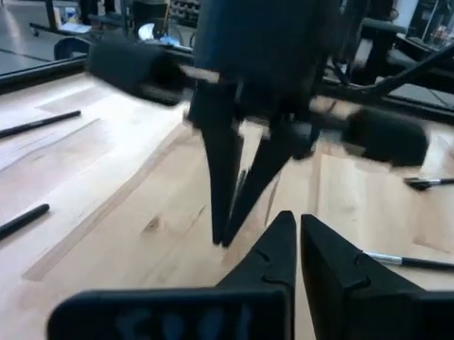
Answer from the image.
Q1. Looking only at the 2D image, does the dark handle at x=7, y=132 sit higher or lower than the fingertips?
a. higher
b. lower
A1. a

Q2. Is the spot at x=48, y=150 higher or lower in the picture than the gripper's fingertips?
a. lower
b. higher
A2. b

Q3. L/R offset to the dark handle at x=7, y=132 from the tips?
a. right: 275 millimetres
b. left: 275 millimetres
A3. b

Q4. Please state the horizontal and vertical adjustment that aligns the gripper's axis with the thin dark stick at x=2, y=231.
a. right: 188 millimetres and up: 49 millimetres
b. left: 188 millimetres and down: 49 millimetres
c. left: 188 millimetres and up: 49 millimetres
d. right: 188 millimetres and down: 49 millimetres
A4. b

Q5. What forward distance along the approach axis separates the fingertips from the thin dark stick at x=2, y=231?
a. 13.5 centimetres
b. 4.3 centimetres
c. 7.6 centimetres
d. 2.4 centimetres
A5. c

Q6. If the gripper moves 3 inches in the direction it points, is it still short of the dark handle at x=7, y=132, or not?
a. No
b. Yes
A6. b

